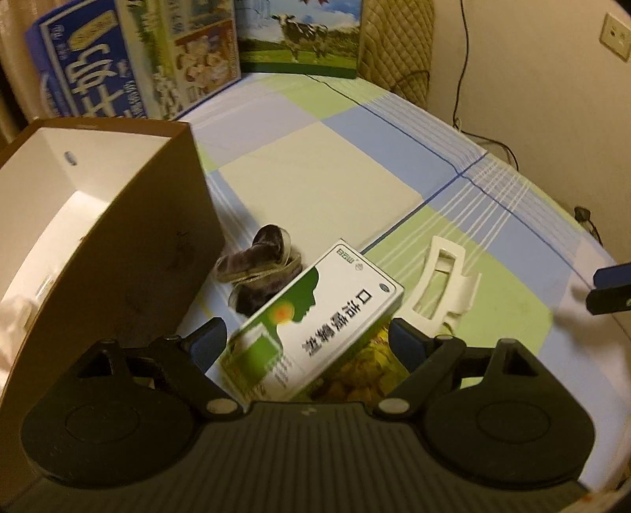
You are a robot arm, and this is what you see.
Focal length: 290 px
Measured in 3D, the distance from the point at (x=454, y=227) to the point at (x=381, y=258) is 85 mm.
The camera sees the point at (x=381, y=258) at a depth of 238 mm.
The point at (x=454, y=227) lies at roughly 256 mm from the camera.
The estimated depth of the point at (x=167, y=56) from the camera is 287 mm.
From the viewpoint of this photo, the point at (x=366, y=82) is 427 mm away.
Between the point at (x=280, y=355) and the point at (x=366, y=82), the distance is 446 mm.
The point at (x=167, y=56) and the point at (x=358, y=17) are 279 mm apart.
